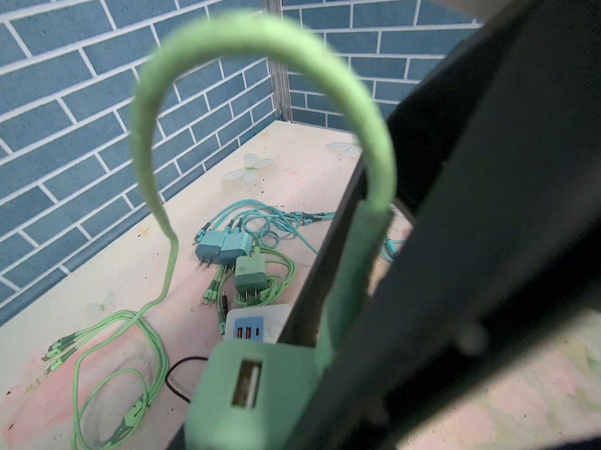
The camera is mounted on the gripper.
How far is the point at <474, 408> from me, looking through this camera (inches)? 9 inches
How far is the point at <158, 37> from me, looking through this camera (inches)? 17 inches
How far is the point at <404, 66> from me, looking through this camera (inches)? 22 inches
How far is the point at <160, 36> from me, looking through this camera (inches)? 18 inches
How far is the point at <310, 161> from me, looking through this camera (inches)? 22 inches
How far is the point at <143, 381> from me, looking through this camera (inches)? 10 inches
